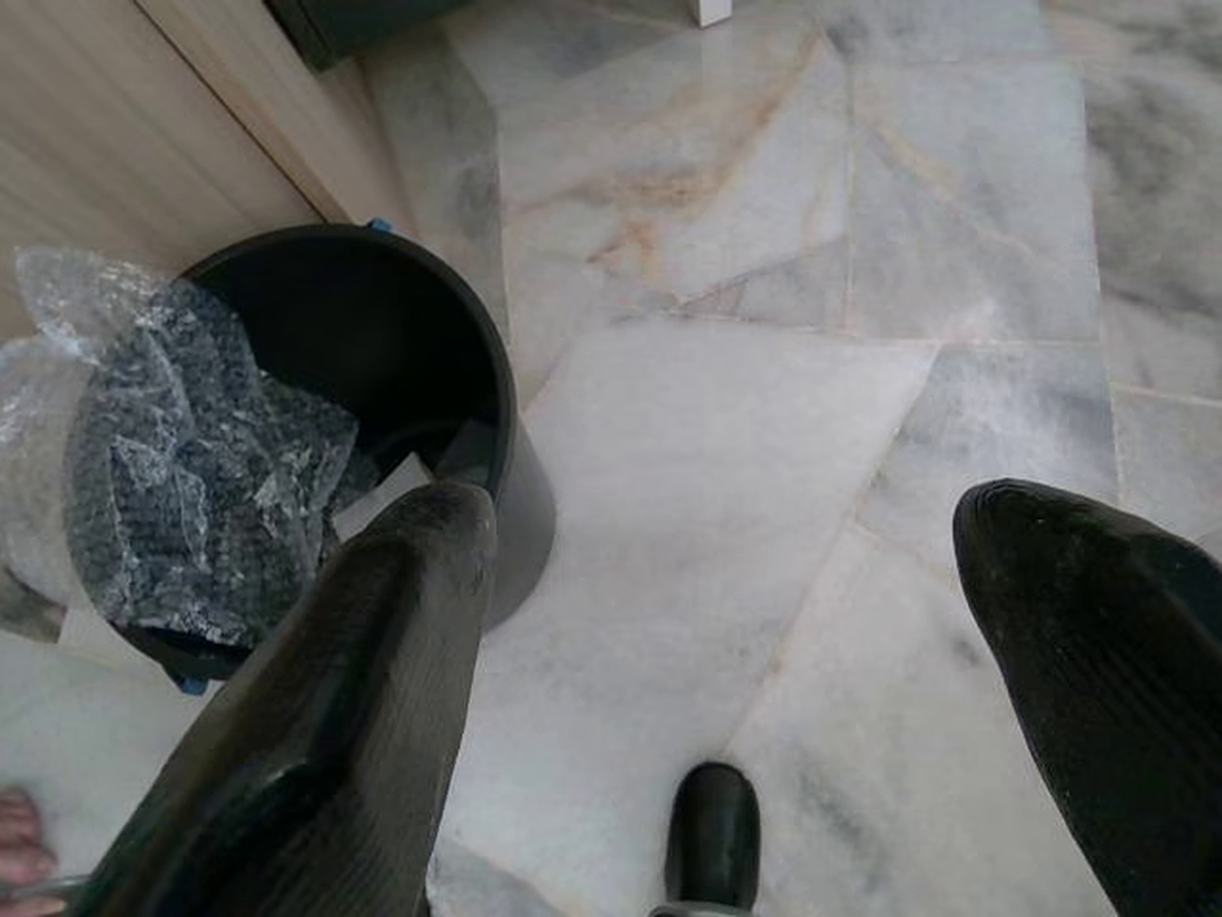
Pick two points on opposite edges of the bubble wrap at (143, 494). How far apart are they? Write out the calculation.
True span ~ 20.7 cm
Endpoints: (107, 618), (202, 293)
Apparent span = sqrt((202 - 107)**2 + (618 - 293)**2) = 339 px
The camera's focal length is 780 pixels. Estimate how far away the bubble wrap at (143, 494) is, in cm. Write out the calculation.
Distance from the camera = focal length * true span / apparent span = 780 * 20.7 / 339 = 47.6 cm
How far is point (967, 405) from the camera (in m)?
0.695
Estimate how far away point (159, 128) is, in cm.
46.8
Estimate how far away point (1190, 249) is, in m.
0.703
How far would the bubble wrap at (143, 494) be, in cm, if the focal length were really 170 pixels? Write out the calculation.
Distance from the camera = focal length * true span / apparent span = 170 * 20.7 / 339 = 10.4 cm
